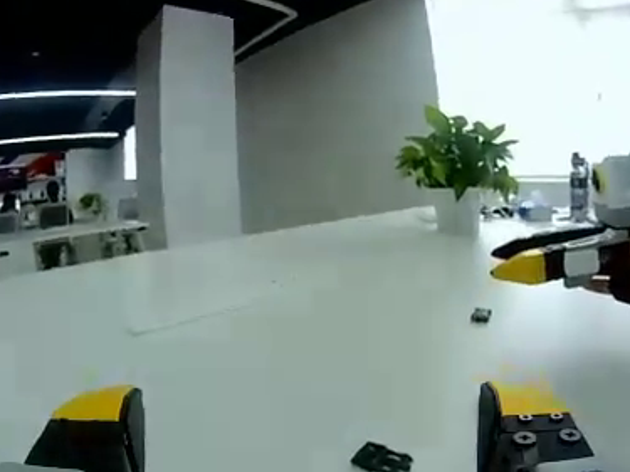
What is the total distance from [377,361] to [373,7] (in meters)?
3.00

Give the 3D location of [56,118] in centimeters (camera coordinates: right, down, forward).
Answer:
(-368.0, -166.8, 389.4)

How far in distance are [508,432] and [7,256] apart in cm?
246.4

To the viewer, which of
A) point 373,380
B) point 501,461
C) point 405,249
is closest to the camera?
point 501,461

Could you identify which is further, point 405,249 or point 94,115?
point 94,115

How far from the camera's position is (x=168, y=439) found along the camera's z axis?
0.630 feet

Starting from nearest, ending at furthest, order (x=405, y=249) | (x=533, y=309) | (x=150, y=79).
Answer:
(x=533, y=309)
(x=405, y=249)
(x=150, y=79)

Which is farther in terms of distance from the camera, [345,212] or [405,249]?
[345,212]

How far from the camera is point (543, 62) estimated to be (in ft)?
5.99

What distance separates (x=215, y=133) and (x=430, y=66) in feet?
6.18

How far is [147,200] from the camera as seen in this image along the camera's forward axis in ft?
9.50

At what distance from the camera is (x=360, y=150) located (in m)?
2.78

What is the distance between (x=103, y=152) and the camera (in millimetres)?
4209

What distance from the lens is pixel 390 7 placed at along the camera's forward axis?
2396mm

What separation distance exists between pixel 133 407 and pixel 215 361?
0.746ft

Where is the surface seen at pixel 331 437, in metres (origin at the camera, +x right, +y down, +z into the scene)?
(0.012, 0.126, 0.198)

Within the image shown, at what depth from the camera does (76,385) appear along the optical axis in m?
0.24

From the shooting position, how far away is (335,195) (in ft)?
9.86

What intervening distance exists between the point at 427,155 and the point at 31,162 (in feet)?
16.44

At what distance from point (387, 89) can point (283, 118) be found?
113.5cm

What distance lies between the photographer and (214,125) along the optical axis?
9.670 feet

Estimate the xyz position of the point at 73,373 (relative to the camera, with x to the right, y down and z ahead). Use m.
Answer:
(-0.226, 0.132, 0.260)

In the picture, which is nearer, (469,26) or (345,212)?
(469,26)
